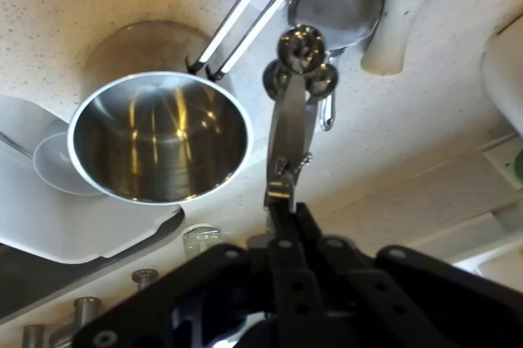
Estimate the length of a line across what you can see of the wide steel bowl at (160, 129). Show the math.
True size ≈ 16.7 cm
Opposite edges: (68, 137), (250, 137)
Apparent size = 250 - 68 = 182 px
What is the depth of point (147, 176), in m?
0.43
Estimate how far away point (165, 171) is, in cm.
44.2
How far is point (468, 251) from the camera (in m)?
0.57
